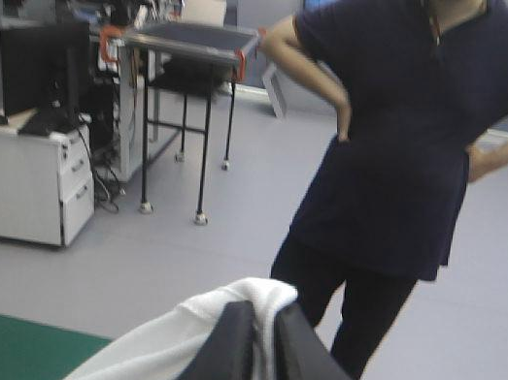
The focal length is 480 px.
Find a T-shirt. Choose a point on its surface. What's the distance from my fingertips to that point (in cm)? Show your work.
Where the fingertips would meet: at (262, 335), depth: about 12.2 cm
T-shirt: at (380, 207), depth: about 120.5 cm
Forward = object depth - fingertip depth = 120.5 - 12.2 = 108.3 cm
Right of the fingertips: about 30.8 cm
Down from the fingertips: about -3.8 cm
Straight-line distance = sqrt(forward^2 + right^2 + down^2) = sqrt(108.3^2 + 30.8^2 + (-3.8)^2) = 112.7 cm
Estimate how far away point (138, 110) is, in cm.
320.0
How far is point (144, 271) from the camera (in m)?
2.451
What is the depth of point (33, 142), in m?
2.259
